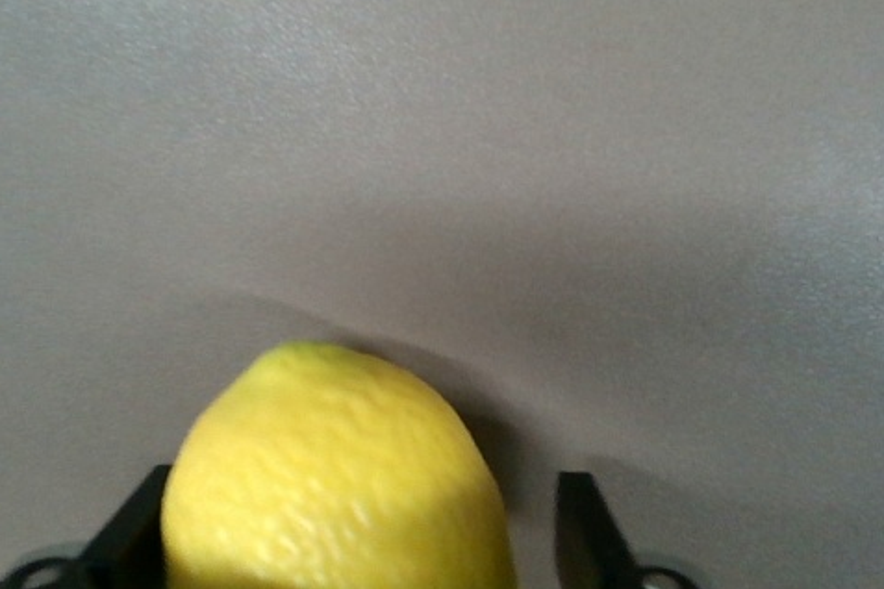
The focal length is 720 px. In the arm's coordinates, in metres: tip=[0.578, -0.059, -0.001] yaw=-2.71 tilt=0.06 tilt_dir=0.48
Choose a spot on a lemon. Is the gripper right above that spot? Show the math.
Lemon: at (343, 523)
Spot straight below the gripper: (374, 514)
Gap right in the picture: about 0.003 m
Gap up in the picture: about 0.023 m
Picture right, in the arm's axes = (cos(yaw), sin(yaw)) = (cos(-2.71), sin(-2.71)) = (-0.908, -0.418)
Picture up, in the arm's axes = (-sin(yaw), cos(yaw)) = (0.418, -0.908)
Move = gap right * picture right + gap up * picture up = 0.003 * (-0.908, -0.418) + 0.023 * (0.418, -0.908) = (0.007, -0.022) m
Goal = tip + move = (0.578, -0.059) + (0.007, -0.022) = (0.585, -0.081) m
Distance to move = sqrt(0.007^2 + (-0.022)^2) = 0.023 m
Lined up (within 0.02 m)? 0.023 >= 0.02, so no
